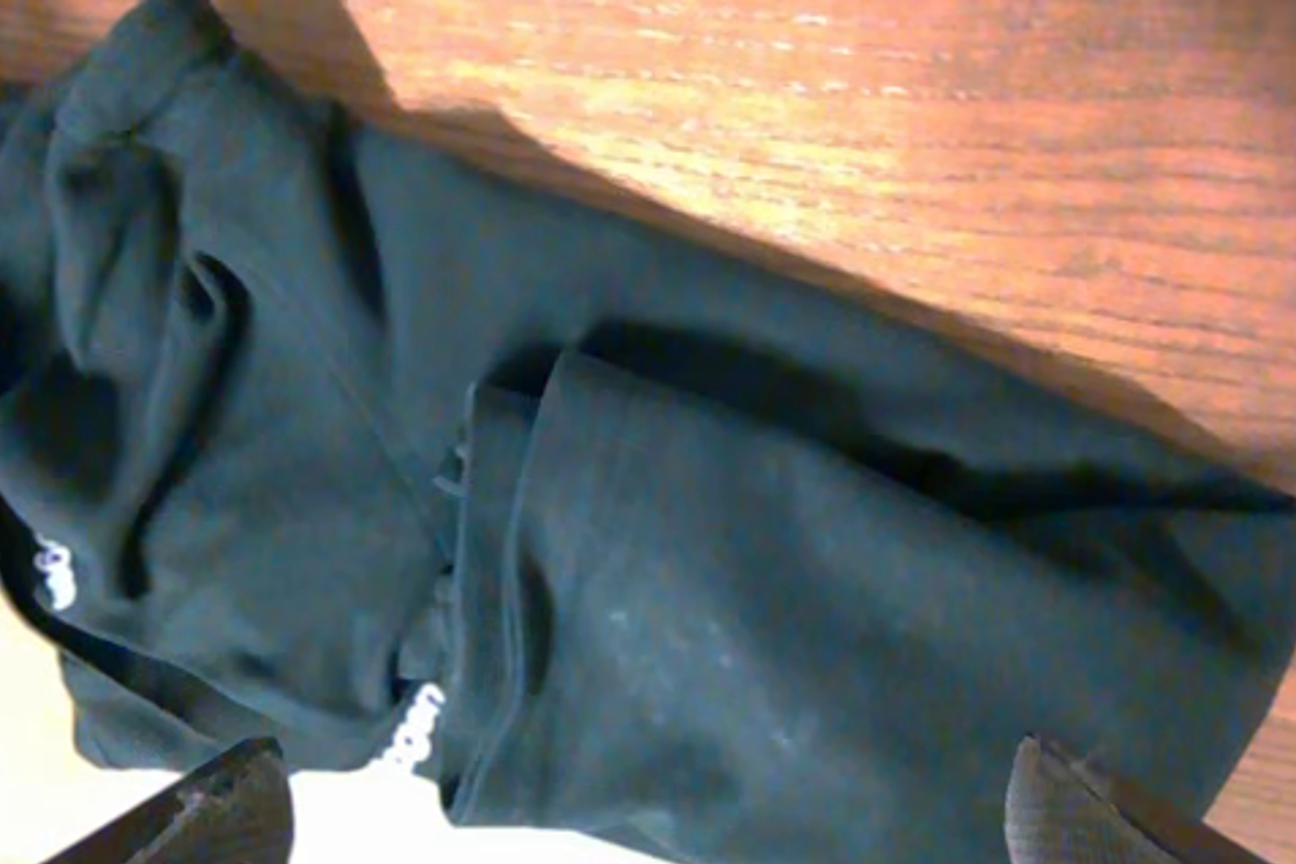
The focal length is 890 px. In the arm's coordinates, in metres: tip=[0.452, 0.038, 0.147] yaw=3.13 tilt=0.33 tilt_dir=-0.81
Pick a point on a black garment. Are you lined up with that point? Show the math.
Black garment: pixel (789, 561)
Going straight down, the gripper lands at: (760, 544)
Offset right in the image ≈ 0.006 m
Offset up in the image ≈ -0.003 m
Image right, in the arm's axes = (cos(yaw), sin(yaw)) = (cos(3.13), sin(3.13)) = (-1.000, 0.012)
Image up, in the arm's axes = (-sin(yaw), cos(yaw)) = (-0.012, -1.000)
Move = offset right × image right + offset up × image up = 0.006 × (-1.000, 0.012) + (-0.003) × (-0.012, -1.000) = (-0.006, 0.003) m
Target = tip + move = (0.452, 0.038) + (-0.006, 0.003) = (0.446, 0.041) m
Length of the move = √((-0.006)² + 0.003²) = 0.007 m
Lined up (within 0.02 m)? 0.007 < 0.02, so yes
